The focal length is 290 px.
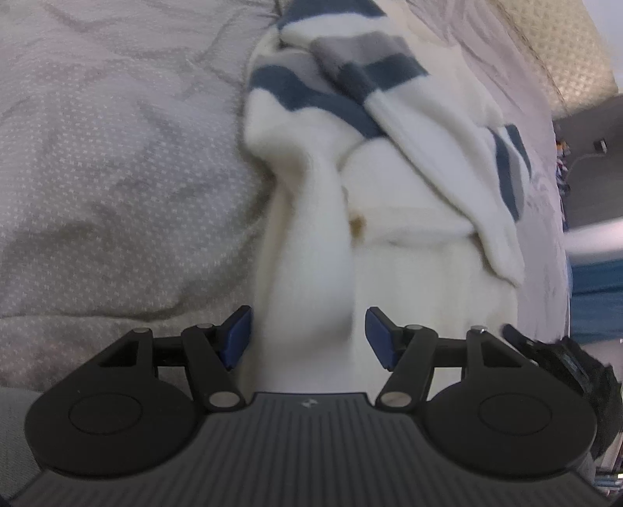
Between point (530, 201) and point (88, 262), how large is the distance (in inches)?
33.06

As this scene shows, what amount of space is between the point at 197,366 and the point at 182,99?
0.669 feet

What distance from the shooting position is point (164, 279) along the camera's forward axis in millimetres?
163

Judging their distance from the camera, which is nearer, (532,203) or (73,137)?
(73,137)

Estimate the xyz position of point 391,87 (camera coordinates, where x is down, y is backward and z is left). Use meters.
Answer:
(-0.164, -0.265, -0.082)

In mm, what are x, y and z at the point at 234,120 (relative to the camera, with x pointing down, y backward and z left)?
(-97, -209, 60)

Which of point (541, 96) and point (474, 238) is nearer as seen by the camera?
point (474, 238)

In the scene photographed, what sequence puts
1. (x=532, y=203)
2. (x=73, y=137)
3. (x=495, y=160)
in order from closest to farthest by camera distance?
(x=73, y=137) < (x=495, y=160) < (x=532, y=203)

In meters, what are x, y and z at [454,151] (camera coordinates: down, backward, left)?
(-0.114, -0.313, -0.174)

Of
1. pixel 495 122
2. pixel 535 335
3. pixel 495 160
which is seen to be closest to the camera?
pixel 495 160

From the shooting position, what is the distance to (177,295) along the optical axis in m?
0.17

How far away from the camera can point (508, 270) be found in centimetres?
34.5

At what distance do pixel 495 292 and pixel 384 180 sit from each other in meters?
0.24

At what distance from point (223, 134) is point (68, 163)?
0.383 ft

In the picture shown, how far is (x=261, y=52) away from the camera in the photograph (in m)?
0.22

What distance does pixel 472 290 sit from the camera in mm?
305

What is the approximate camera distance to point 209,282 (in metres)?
0.18

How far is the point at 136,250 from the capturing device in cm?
15.5

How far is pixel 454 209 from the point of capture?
292 millimetres

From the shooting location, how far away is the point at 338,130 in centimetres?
24.0

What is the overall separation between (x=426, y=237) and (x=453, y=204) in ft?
0.25

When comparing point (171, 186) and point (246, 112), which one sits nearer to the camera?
point (171, 186)

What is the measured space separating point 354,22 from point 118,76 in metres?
0.24
